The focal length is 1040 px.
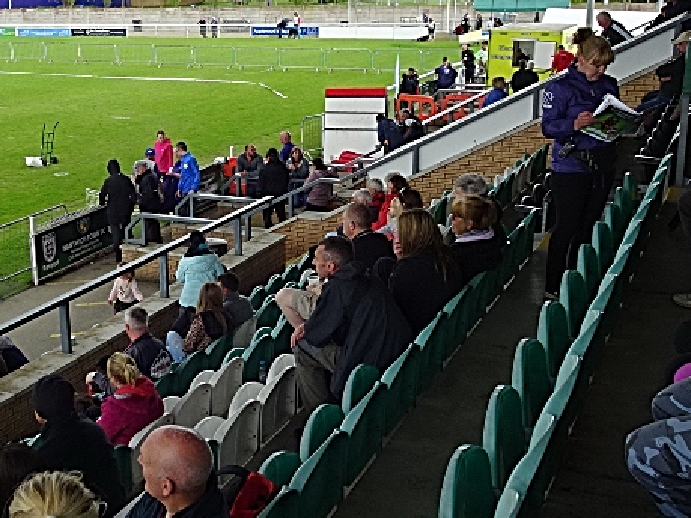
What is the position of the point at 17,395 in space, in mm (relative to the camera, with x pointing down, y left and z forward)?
(1120, 2698, 8481)

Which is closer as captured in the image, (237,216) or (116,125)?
(237,216)

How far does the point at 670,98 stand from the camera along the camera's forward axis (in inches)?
414

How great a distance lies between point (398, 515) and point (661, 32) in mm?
11374

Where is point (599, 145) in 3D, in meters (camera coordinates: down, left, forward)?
(-0.74, -1.65, 6.83)

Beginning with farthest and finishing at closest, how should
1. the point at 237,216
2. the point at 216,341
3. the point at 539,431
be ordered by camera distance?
1. the point at 237,216
2. the point at 216,341
3. the point at 539,431

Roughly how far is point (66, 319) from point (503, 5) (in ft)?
104

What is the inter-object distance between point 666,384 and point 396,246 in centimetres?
193

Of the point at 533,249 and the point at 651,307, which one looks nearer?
the point at 651,307

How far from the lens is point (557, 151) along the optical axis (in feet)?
22.6

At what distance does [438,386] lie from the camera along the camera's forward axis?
6.00 meters

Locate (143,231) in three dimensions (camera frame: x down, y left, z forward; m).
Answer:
(-0.39, 2.80, 14.42)

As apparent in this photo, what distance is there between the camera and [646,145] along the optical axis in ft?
36.6

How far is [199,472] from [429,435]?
2.07m

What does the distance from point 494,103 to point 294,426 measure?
34.5ft

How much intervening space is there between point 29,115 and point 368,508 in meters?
30.0

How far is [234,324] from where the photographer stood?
8.12 meters

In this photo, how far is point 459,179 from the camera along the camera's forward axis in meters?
8.36

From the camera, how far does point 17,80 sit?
42.3 metres

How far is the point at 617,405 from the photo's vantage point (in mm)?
5009

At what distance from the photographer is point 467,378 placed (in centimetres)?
611

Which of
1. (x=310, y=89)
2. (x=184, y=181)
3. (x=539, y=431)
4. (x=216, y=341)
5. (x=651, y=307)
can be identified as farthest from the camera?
(x=310, y=89)

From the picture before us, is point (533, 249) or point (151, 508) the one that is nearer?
point (151, 508)
